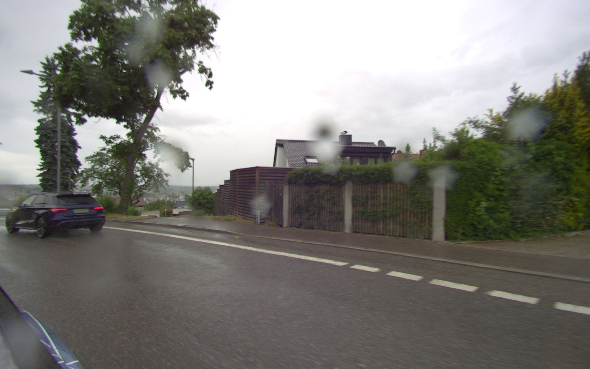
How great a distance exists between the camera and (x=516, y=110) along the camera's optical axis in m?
8.20

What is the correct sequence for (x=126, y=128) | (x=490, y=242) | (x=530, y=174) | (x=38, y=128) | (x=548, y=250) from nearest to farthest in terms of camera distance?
(x=548, y=250)
(x=490, y=242)
(x=530, y=174)
(x=126, y=128)
(x=38, y=128)

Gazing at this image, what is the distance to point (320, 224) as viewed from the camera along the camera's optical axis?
386 inches

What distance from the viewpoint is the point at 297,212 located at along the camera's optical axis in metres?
10.6

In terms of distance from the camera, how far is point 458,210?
7289 mm

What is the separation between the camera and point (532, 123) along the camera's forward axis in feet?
26.1

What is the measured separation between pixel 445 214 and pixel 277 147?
75.5ft

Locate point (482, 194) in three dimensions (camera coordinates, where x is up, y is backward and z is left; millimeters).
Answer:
(-258, -7312, -4584)

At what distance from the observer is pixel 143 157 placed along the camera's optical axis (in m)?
18.0

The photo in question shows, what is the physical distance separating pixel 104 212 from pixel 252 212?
4844mm

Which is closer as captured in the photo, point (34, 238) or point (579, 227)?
point (579, 227)

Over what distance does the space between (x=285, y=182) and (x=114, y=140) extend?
10584 millimetres

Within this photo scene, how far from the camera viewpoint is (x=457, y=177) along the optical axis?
727 centimetres

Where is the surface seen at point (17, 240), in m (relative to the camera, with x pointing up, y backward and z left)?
(-1.65, -9.13, 8.14)

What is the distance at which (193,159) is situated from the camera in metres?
20.6

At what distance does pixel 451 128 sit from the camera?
748 cm

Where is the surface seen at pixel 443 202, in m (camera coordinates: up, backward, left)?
(-0.44, -7.23, -3.60)

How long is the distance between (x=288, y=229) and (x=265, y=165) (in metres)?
2.58

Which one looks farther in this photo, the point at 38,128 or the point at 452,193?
the point at 38,128

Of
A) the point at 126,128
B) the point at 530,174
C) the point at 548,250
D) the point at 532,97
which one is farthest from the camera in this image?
the point at 126,128

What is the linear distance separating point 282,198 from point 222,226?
7.72ft

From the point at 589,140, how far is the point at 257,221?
10119mm

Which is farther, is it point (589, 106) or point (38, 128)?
point (38, 128)
